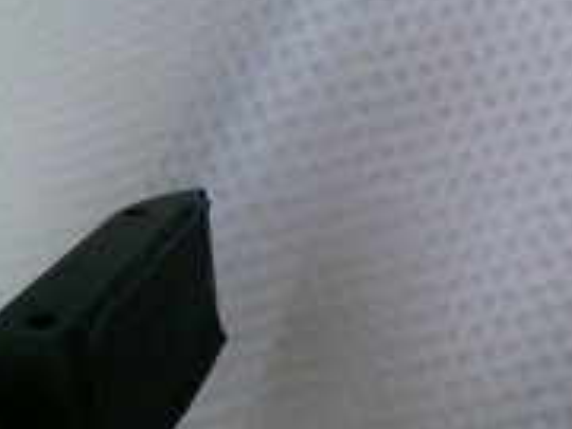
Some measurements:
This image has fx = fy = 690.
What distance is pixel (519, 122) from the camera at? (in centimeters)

15.3 centimeters

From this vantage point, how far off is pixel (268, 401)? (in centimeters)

14.7 centimeters

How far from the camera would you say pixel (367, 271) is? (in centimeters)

15.0 centimeters

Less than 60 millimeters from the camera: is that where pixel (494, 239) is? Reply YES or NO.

NO

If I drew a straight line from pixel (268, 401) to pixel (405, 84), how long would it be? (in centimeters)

7.7 centimeters

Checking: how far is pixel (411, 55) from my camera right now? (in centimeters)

16.2 centimeters

